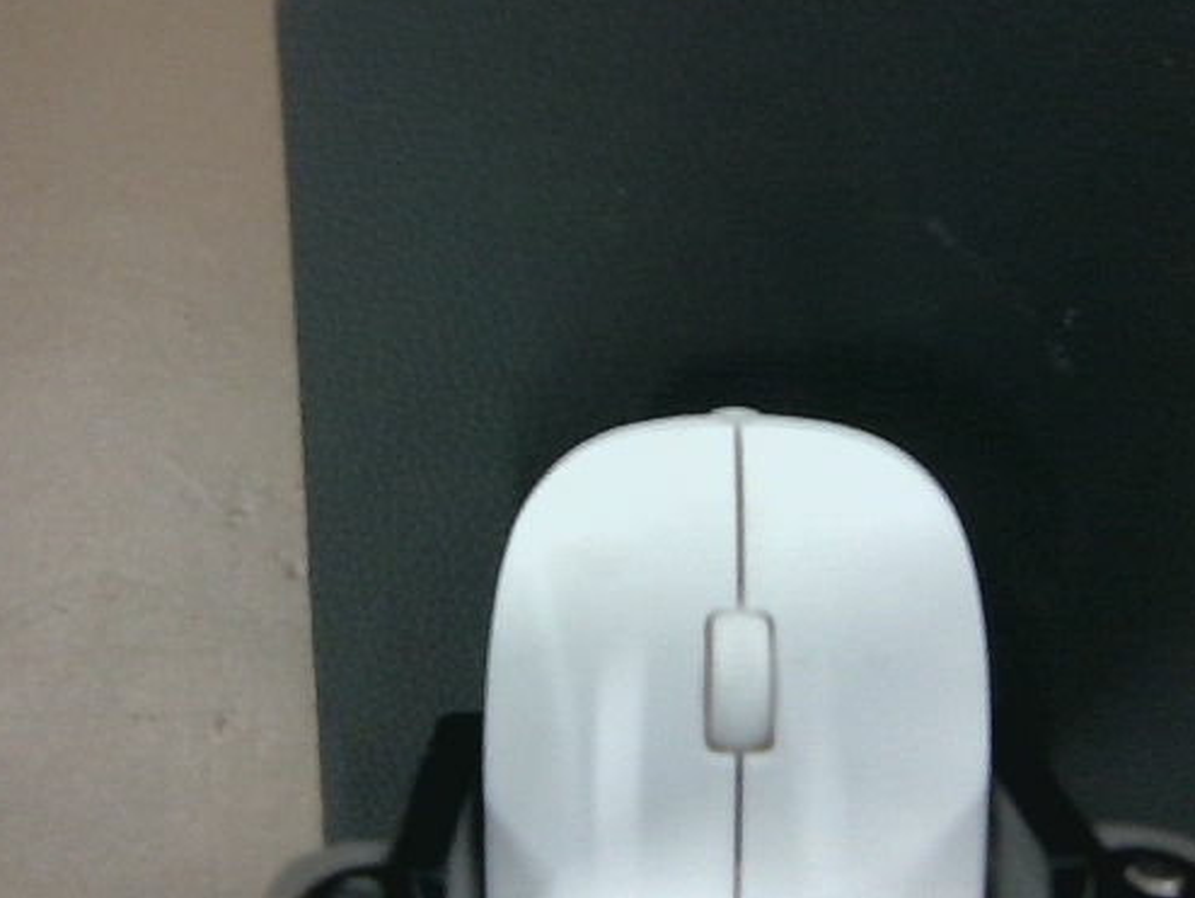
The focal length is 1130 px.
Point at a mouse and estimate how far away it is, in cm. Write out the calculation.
Pixel: (739, 674)
Endpoints: (487, 674), (988, 674)
Span in the image = 988 - 487 = 501 px
Actual span: about 5.9 cm
Depth = focal length * actual span / span in the image = 1130 * 5.9 / 501 = 13.3 cm
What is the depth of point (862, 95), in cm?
14.3
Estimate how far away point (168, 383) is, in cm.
15.1
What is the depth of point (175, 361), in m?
0.150
